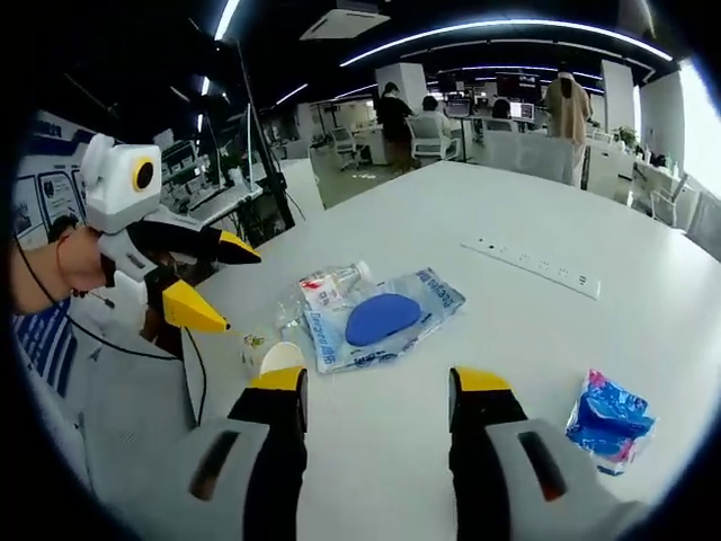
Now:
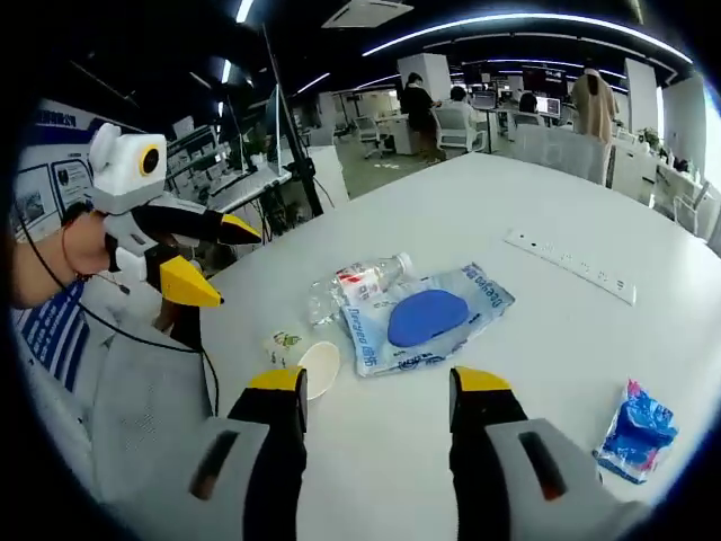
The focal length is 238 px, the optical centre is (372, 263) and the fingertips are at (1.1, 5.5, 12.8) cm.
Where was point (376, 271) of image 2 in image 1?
[334, 277]
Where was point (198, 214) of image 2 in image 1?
[195, 231]
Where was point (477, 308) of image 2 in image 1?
[429, 308]
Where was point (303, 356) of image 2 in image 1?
[266, 355]
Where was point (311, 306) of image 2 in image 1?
[278, 311]
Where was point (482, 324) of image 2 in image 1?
[433, 323]
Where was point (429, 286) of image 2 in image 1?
[385, 291]
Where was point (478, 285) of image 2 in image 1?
[430, 288]
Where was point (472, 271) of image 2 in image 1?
[426, 274]
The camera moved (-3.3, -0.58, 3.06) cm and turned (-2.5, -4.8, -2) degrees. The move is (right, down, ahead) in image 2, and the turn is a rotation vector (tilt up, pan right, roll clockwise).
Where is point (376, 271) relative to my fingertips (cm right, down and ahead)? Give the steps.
Match in image 1: (334, 277)
Lens distortion: small
Without the rotation = (334, 277) rotated by (2.5, 4.8, 2) degrees = (354, 266)
Parallax in x = 354 - 376 = -22 px
Pixels from centre = 354 - 372 = -18 px
Depth = (focal length * move right - pixels from centre * move ahead) / parallax = (238 * (-3.3) - (-18) * 3.06) / (-22) = (-785.4 - (-55.08)) / (-22) = -730.32 / (-22) = 33.2 cm
Right of the camera = (x - centre x) * depth / focal length = (376 - 372) * 33.2 / 238 = 0.6 cm
Down from the camera = (y - centre y) * depth / focal length = (271 - 263) * 33.2 / 238 = 1.1 cm
Offset = (right, down, depth) - fingertips = (0.6, 1.1, 33.2) - (1.1, 5.5, 12.8) = (-0.5, -4.4, 20.4) cm
If I closed now, would that point be between the fingertips? no
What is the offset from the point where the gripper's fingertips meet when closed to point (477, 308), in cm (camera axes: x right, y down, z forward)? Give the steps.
Match in image 1: (429, 308)
Lens distortion: too large to triangulate
Depth by eye ~ 28.3 cm
Right of the camera ~ 13.5 cm
Down from the camera ~ 5.8 cm
Offset = (right, down, depth) - fingertips = (13.5, 5.8, 28.3) - (1.1, 5.5, 12.8) = (12.4, 0.3, 15.5) cm
If I closed now, would that point be between the fingertips? no
